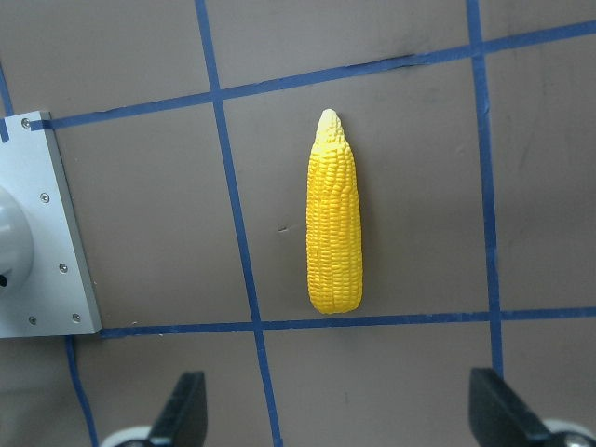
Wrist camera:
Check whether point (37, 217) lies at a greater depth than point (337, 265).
yes
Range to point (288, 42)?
39.0 centimetres
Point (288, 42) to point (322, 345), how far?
30.0 centimetres
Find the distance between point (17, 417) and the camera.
56.2 centimetres
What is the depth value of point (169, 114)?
42.9 centimetres
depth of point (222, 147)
42.5 centimetres
